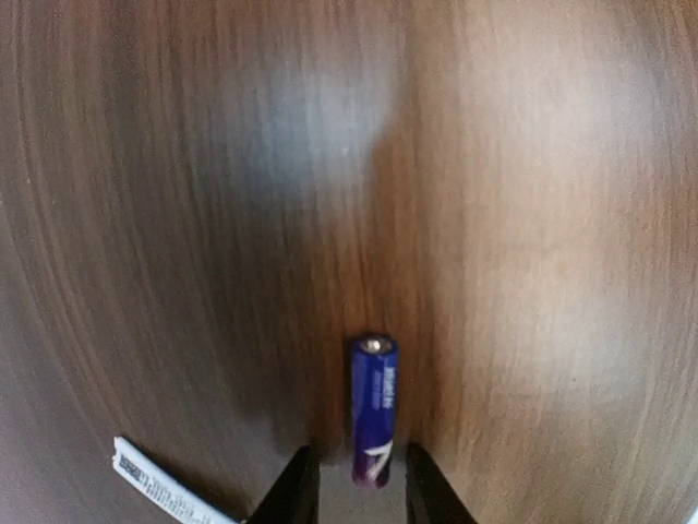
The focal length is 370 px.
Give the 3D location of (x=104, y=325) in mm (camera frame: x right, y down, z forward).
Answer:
(-77, 16, 92)

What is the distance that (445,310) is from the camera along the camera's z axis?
0.08 m

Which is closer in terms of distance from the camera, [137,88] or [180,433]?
[137,88]

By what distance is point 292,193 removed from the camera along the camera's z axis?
7.6 centimetres

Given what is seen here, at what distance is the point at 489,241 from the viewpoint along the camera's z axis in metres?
0.07

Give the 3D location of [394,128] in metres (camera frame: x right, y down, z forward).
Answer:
(0.007, -0.029, 0.070)

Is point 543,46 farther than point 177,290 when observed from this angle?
No

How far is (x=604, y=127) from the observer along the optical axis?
64 mm

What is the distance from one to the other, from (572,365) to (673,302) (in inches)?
1.36

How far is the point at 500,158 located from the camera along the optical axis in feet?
0.23

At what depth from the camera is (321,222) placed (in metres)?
0.08

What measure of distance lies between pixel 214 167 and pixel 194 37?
32mm

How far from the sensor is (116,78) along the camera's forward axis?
0.07m

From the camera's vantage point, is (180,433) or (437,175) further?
(180,433)

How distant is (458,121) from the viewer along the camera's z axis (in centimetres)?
6.8

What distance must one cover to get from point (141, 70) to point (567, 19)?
0.10m

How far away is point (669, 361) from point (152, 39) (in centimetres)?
16.3

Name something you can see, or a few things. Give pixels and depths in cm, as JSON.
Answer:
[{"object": "battery", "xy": [372, 406], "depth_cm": 8.0}]
